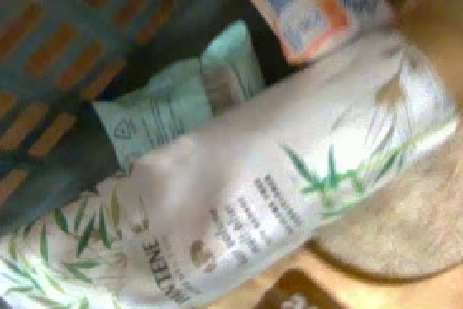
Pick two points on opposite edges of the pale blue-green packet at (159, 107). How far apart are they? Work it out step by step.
Real size ≈ 7.5 cm
Edges: (107, 137), (253, 54)
Size in the image = √((253 - 107)² + (137 - 54)²) = 168 px
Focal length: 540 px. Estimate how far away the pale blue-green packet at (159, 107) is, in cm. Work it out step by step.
Depth = focal length × real size / size in the image = 540 × 7.5 / 168 = 24.1 cm
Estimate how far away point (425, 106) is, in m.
0.19
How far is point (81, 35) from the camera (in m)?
0.21
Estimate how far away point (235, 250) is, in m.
0.18
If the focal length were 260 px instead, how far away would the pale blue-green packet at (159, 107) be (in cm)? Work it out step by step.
Depth = focal length × real size / size in the image = 260 × 7.5 / 168 = 11.6 cm
